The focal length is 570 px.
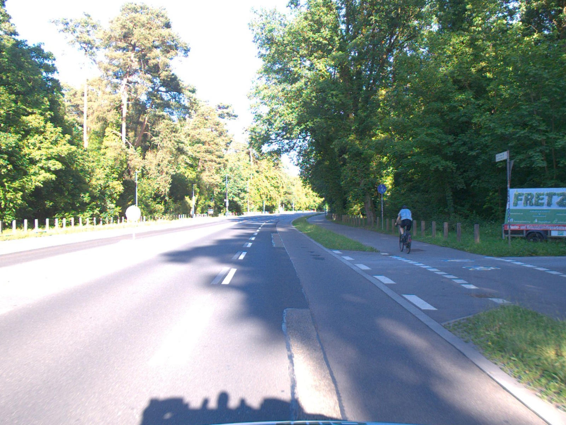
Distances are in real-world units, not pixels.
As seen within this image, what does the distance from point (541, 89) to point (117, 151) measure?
3731 cm

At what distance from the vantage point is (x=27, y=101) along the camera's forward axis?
125 ft

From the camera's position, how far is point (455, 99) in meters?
28.9

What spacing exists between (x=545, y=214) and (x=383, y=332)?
16600mm

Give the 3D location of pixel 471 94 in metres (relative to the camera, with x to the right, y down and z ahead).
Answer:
(9.48, -5.66, 28.62)

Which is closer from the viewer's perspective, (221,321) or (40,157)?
(221,321)

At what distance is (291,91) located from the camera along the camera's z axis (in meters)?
43.3

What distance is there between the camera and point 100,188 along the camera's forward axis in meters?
49.9

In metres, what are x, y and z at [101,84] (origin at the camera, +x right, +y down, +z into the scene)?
(-17.15, -11.54, 54.14)

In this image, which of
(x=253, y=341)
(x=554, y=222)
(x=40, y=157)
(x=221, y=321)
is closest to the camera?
(x=253, y=341)

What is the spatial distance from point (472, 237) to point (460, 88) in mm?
11280

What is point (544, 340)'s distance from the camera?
20.8 feet

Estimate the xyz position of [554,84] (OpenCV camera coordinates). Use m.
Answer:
(11.63, -5.22, 24.27)

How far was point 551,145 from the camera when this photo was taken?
2312 cm

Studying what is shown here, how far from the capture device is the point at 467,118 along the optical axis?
1124 inches

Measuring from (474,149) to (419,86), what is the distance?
4.32m

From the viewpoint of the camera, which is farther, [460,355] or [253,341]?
[253,341]

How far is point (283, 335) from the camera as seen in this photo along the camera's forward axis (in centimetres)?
702

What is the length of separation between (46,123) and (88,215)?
33.7 feet

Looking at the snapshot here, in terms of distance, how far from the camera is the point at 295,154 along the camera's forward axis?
63873 millimetres

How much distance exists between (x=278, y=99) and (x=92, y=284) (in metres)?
37.7

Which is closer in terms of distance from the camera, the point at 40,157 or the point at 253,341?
the point at 253,341

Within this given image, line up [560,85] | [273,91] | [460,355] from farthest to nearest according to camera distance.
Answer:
1. [273,91]
2. [560,85]
3. [460,355]
